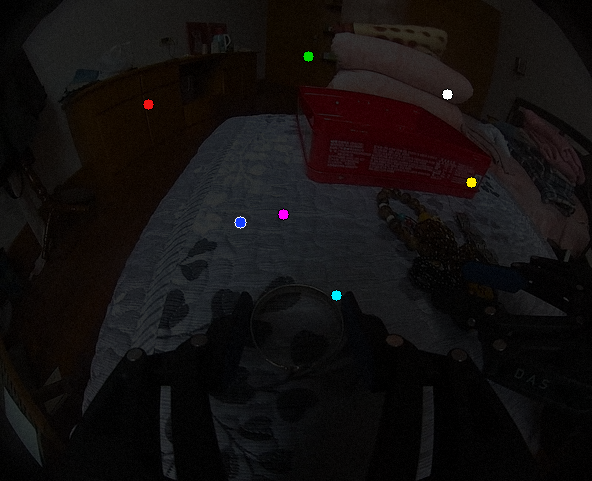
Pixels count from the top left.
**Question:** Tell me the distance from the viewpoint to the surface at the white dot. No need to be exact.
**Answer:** around 659 mm

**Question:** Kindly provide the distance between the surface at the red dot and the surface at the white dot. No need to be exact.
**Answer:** around 1669 mm

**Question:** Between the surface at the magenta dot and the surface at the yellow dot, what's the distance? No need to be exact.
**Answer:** around 246 mm

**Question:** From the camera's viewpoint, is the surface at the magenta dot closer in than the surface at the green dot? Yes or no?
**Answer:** yes

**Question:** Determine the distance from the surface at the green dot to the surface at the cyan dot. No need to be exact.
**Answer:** around 4018 mm

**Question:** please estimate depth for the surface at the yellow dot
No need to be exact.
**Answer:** around 224 mm

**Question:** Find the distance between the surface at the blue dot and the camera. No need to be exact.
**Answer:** around 177 mm

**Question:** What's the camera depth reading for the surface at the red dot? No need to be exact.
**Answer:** around 1028 mm

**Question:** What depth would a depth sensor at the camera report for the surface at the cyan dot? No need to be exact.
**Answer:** around 140 mm

